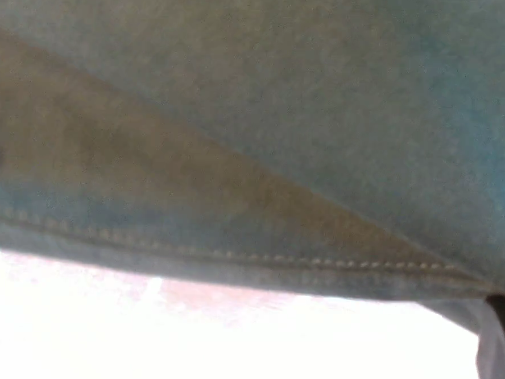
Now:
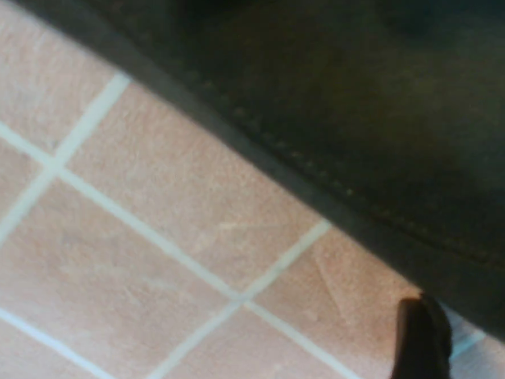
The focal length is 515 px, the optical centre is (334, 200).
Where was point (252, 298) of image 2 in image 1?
out of view
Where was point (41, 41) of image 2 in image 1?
out of view
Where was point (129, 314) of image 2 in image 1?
out of view
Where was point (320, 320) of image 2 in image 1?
out of view
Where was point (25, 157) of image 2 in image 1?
out of view
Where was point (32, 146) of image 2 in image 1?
out of view
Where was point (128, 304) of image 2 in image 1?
out of view
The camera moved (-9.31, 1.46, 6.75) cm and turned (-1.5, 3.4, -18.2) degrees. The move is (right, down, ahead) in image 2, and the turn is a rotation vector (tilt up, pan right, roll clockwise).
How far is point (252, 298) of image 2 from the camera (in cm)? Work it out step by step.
In image 1: out of view, so can't triangulate
Estimated depth ~ 11.4 cm
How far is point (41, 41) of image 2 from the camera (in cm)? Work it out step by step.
In image 1: out of view, so can't triangulate
Estimated depth ~ 8.9 cm
